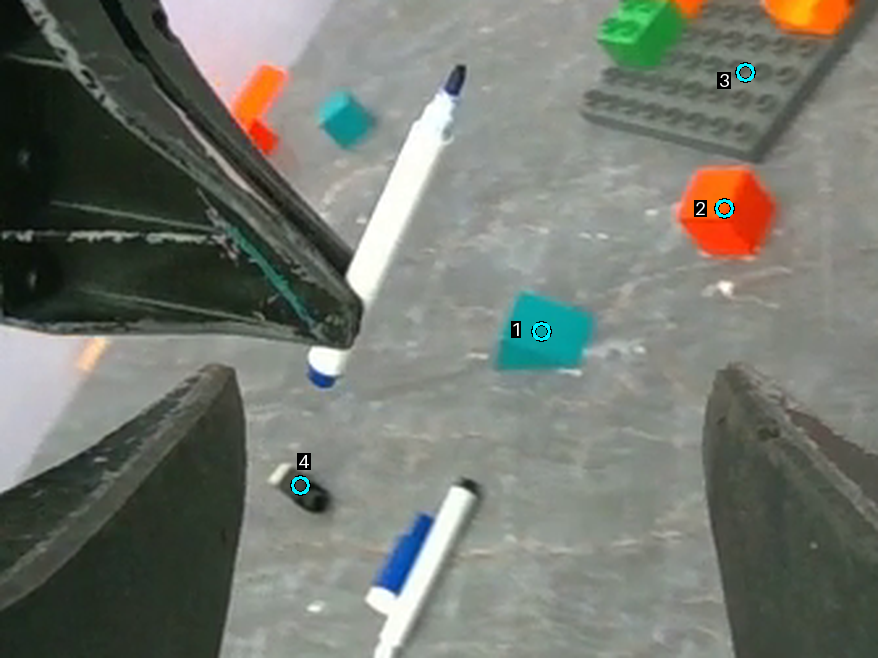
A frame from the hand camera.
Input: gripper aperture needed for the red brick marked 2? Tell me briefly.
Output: Around 1.5 in, I'd say.
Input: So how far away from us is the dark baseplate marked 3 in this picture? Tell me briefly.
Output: About 20.0 in from the camera.
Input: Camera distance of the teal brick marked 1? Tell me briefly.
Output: I'd say 19.0 in.
